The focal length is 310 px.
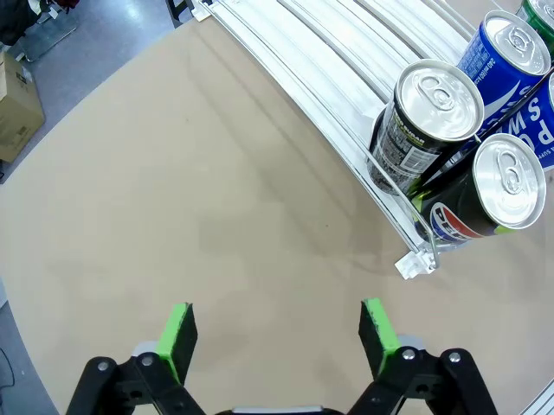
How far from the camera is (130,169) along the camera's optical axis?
295 mm

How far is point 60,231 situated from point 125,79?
19.5cm

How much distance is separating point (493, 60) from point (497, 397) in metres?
0.297

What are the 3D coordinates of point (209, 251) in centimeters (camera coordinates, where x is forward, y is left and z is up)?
(27.1, 6.1, -3.7)

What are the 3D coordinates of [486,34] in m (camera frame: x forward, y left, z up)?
(0.132, -0.121, 0.102)

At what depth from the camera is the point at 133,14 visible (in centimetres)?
149.9

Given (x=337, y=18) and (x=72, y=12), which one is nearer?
(x=337, y=18)

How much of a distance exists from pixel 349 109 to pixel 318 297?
0.560 feet

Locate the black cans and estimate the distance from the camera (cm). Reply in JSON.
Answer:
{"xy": [424, 121], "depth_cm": 14.3}

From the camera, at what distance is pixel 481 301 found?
23.4 centimetres

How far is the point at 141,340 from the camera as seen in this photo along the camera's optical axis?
0.862ft

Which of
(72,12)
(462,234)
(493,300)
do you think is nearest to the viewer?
(462,234)

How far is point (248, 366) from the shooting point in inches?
9.80

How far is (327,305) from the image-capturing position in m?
0.251

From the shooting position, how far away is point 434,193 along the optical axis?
0.192 m

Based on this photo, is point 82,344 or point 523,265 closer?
point 523,265

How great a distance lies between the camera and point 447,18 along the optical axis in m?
0.287

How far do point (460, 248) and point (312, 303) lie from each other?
0.141m
